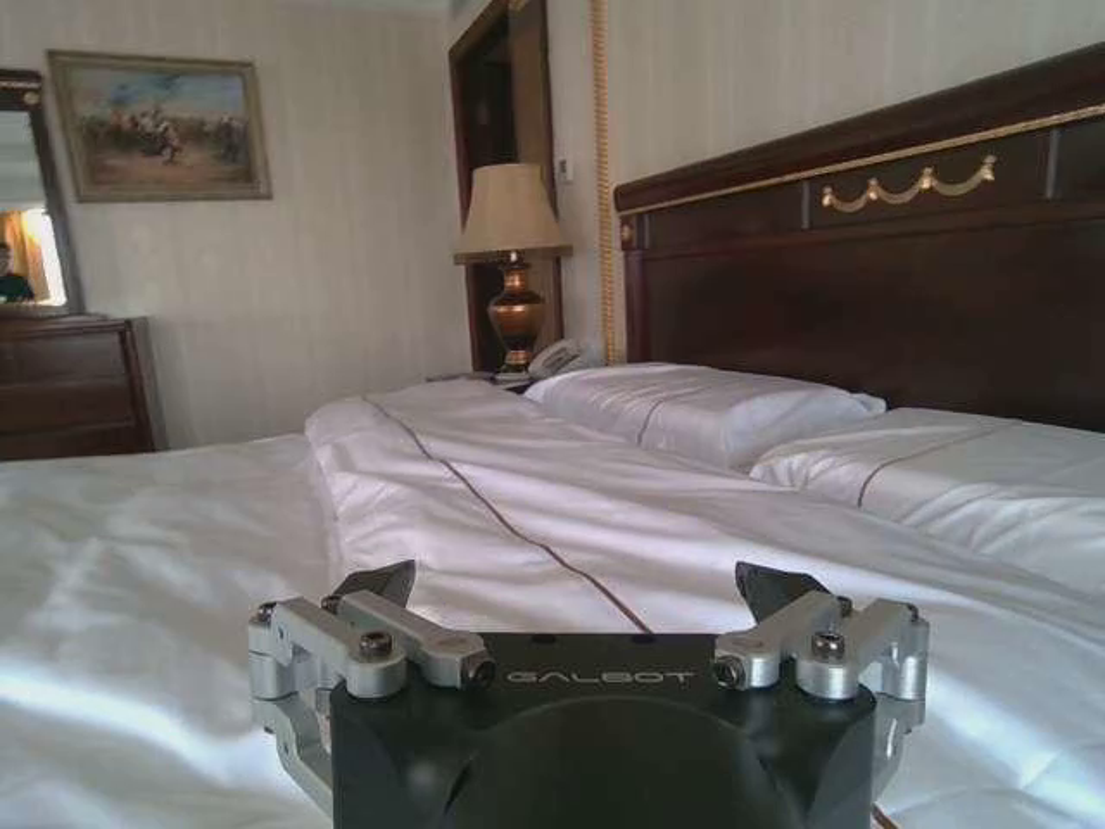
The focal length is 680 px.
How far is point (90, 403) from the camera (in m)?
2.68
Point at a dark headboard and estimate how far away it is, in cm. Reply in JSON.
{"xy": [950, 297], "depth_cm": 117.2}
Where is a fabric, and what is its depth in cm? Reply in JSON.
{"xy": [719, 418], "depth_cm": 123.8}
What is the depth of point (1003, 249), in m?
1.08
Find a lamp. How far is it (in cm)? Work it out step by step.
Pixel: (511, 223)
Opposite edges: (479, 168), (540, 325)
Apparent size = √((540 - 479)² + (325 - 168)²) = 168 px
Physical size ≈ 59.4 cm
Distance from the camera = focal length × physical size / apparent size = 680 × 59.4 / 168 = 240.4 cm
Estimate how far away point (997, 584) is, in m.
0.50
